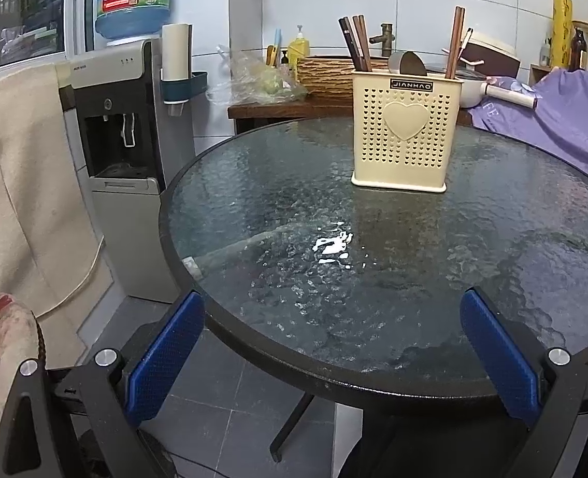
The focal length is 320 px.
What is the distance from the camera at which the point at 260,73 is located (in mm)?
979

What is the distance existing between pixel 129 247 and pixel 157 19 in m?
0.779

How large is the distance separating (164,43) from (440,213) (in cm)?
82.8

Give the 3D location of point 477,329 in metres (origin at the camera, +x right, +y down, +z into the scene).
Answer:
(0.061, 0.033, 0.093)

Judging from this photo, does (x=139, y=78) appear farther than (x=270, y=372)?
Yes

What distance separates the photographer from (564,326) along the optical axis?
0.188 metres

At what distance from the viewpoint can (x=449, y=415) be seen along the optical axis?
0.172 meters

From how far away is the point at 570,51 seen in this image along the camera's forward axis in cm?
78.5

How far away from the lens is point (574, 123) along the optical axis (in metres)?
0.665

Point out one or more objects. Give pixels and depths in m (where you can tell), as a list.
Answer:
- spoon (411,63): 0.340 m
- round glass table (279,330)
- cream perforated utensil holder (403,130): 0.365 m
- water dispenser (124,133)

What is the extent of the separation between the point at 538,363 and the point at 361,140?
369mm

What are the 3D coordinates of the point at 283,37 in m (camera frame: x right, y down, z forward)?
(-0.069, -0.868, 1.189)

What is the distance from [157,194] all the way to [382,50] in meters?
1.018

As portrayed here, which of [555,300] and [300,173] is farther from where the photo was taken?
[300,173]

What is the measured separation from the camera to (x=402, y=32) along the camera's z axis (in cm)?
109.5

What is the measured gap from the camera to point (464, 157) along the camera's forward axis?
519mm

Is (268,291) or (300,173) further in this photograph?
(300,173)

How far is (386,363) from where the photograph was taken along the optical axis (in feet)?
0.657
